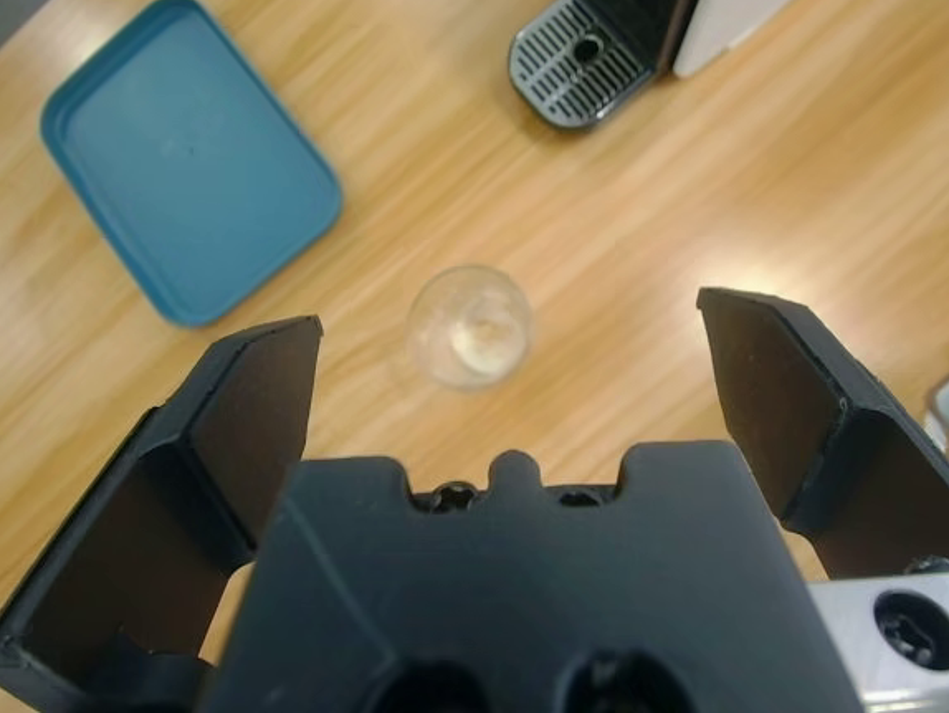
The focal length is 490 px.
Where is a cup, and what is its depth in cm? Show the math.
Location: (470, 328)
Endpoints: (424, 368), (516, 286)
Span in pixels = sqrt((516 - 424)**2 + (368 - 286)**2) = 123 px
Actual span ~ 9.1 cm
Depth = focal length * actual span / span in pixels = 490 * 9.1 / 123 = 36.3 cm
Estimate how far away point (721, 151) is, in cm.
34.8
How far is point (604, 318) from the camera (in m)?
0.350
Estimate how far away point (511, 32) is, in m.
0.364
